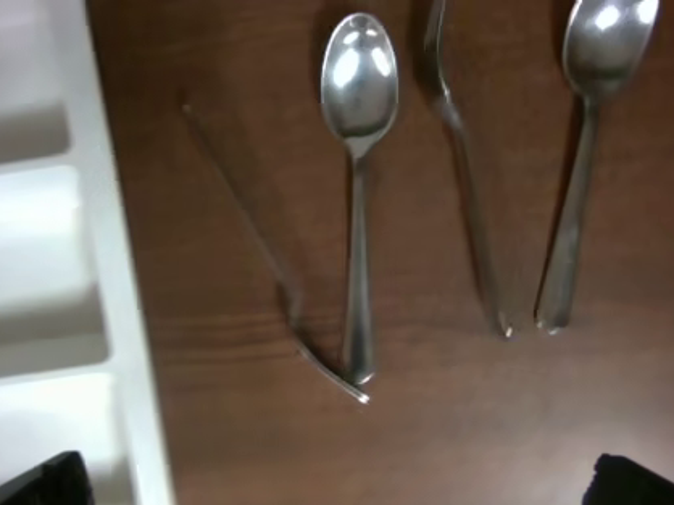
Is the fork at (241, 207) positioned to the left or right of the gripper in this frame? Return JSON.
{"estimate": "left"}

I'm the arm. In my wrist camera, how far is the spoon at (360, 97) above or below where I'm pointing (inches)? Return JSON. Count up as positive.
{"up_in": 1.9}

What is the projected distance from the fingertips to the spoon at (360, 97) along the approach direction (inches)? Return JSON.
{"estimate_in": 8.6}

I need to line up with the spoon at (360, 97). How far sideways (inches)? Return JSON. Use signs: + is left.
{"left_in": -0.4}

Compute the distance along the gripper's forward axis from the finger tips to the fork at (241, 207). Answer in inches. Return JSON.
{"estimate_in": 8.5}

